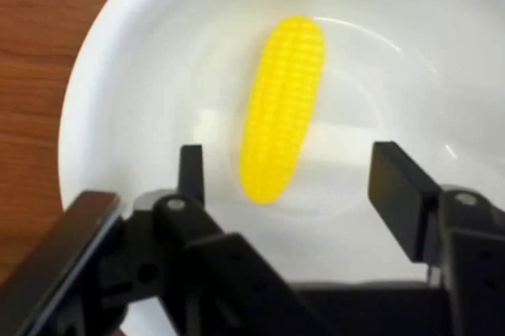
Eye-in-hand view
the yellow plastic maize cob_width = 1.2 inches.
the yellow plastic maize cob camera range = 9.6 inches.
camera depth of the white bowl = 9.0 inches.
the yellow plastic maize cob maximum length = 3.8 inches.
